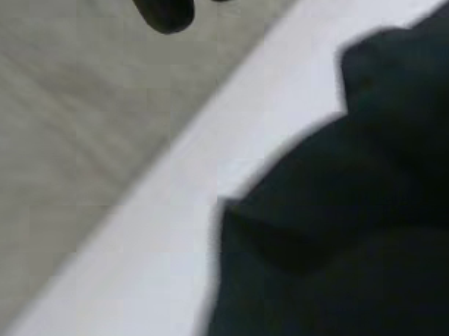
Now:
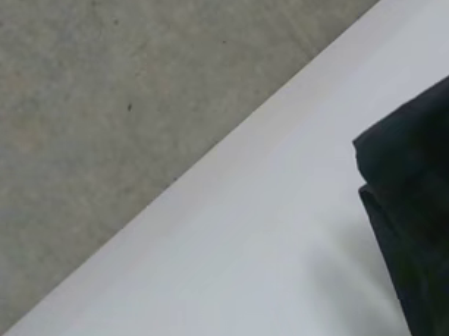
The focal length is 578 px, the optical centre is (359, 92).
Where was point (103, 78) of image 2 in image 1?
out of view
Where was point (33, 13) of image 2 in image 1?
out of view
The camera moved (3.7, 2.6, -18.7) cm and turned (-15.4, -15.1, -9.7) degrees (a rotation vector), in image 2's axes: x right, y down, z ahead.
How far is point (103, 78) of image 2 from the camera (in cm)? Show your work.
Match in image 1: out of view, so can't triangulate
Depth ≈ 68.5 cm
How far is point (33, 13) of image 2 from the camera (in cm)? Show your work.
Match in image 1: out of view, so can't triangulate
Depth ≈ 64.4 cm
